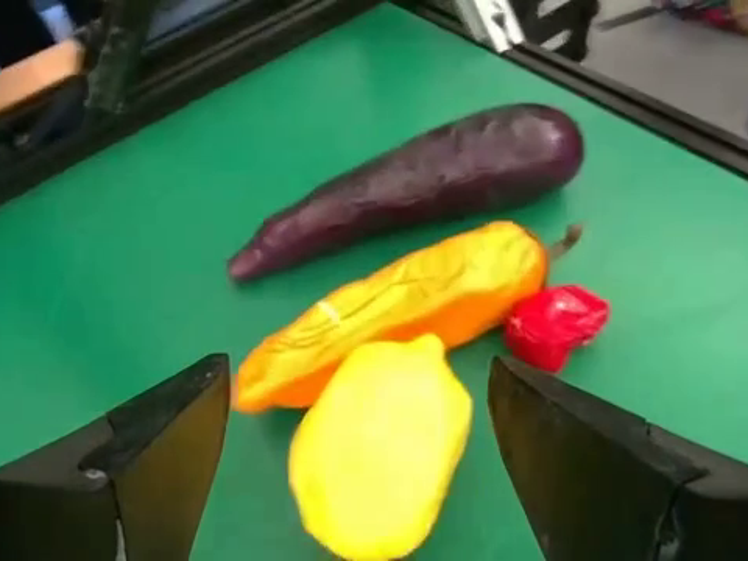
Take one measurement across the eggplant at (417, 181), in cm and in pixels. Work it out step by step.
Physical span ≈ 14.1 cm
Edges: (259, 226), (580, 135)
Span in pixels = √((580 − 259)² + (226 − 135)²) = 334 px
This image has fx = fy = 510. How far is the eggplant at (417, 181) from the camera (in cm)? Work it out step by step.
Distance = focal length × physical span ÷ span in pixels = 510 × 14.1 ÷ 334 = 21.5 cm
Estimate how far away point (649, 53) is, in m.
1.47
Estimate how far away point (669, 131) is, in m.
0.24
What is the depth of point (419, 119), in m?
0.28
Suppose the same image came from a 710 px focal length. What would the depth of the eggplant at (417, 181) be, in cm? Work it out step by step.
Distance = focal length × physical span ÷ span in pixels = 710 × 14.1 ÷ 334 = 30.0 cm
